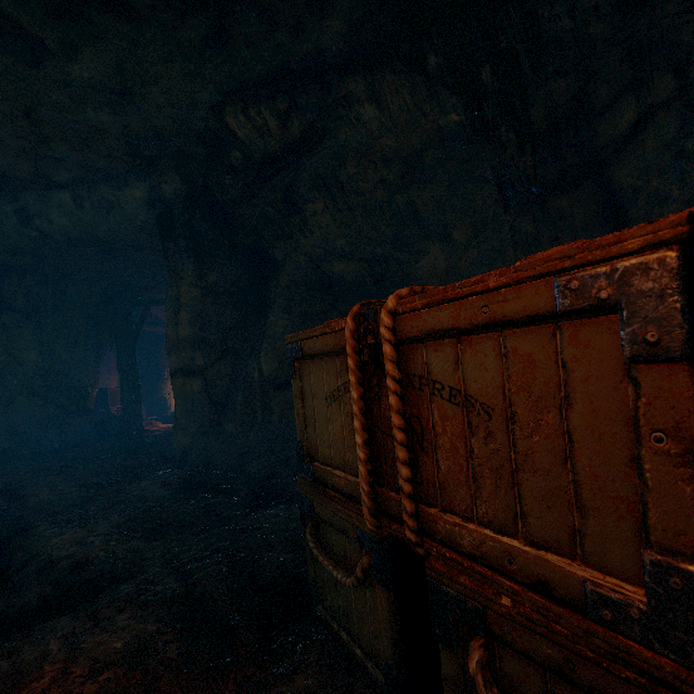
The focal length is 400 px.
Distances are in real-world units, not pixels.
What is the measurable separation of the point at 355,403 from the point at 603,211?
14.9 ft

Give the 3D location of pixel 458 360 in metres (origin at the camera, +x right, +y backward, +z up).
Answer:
(0.35, -1.23, -0.05)

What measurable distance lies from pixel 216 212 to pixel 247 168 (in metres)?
1.36

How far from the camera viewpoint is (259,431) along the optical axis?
6.71 metres

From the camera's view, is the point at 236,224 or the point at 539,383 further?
the point at 236,224

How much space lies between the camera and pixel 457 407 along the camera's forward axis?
1243 millimetres

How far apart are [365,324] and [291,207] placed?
18.2 feet

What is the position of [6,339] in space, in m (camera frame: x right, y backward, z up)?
(-8.00, -9.81, 0.15)

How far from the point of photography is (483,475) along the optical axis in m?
1.16

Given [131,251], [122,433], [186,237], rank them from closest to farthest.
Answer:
[186,237] < [131,251] < [122,433]

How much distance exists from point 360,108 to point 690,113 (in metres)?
3.46

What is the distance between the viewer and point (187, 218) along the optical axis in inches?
279

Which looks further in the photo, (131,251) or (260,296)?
(131,251)

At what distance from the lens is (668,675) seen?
2.39 feet

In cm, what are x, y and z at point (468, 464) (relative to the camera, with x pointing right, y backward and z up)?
(38, -121, -37)

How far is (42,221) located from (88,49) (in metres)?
4.55

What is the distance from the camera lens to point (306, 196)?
21.0ft

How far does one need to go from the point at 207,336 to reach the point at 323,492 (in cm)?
555

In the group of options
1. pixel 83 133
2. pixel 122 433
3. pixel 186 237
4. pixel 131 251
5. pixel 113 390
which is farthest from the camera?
pixel 113 390

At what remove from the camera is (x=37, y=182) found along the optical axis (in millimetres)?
7345

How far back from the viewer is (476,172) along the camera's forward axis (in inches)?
215

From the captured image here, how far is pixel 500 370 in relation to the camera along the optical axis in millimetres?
1090

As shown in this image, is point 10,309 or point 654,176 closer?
point 654,176
